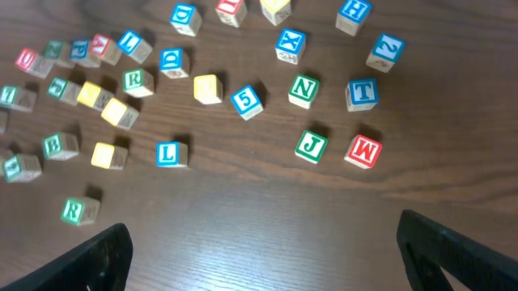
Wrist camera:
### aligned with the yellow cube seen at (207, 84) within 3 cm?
No.

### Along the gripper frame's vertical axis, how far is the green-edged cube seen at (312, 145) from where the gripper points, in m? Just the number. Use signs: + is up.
-0.059

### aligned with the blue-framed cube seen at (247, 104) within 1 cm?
No.

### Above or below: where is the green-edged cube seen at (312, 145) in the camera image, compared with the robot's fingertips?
Above.

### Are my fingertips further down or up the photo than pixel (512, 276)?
Up.

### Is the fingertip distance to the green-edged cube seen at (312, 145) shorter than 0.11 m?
No.

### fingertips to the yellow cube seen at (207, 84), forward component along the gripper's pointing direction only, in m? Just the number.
0.275

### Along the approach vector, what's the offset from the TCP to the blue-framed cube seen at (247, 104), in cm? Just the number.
25.1

